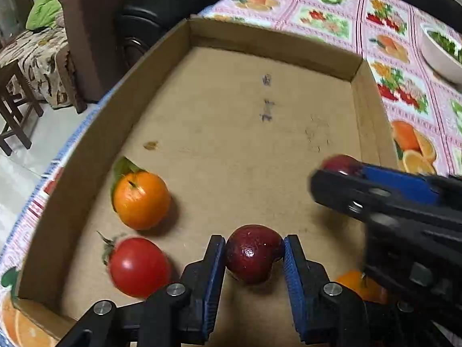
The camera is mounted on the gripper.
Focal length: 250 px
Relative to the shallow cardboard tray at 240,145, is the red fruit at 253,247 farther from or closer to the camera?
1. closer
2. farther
1

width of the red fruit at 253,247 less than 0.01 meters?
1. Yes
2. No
2

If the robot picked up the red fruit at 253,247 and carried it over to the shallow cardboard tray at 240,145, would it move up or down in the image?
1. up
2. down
1

